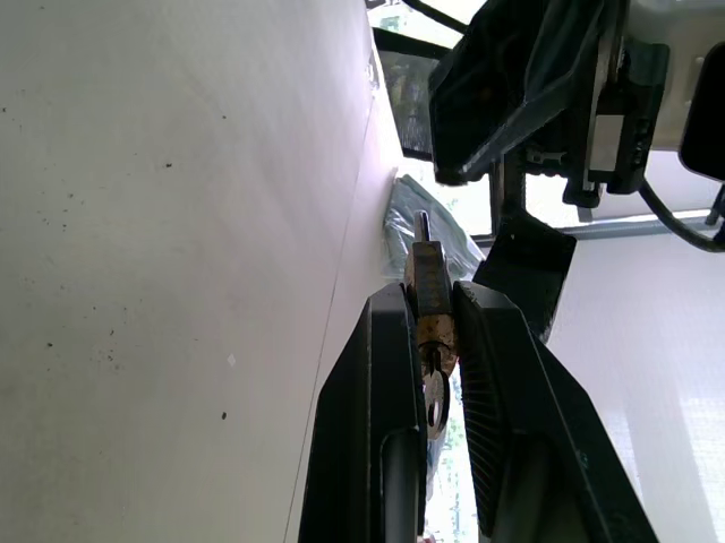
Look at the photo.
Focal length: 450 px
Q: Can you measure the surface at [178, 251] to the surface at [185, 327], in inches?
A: They're about 1.4 inches apart.
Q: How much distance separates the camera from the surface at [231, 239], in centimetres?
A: About 25.3 centimetres from the camera.
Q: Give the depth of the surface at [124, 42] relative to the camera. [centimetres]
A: It's roughly 18.0 centimetres from the lens.
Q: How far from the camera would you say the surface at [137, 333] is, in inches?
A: Looks like 7.0 inches.
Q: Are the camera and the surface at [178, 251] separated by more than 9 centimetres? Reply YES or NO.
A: YES
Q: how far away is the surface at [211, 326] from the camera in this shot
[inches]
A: It's about 8.9 inches away.
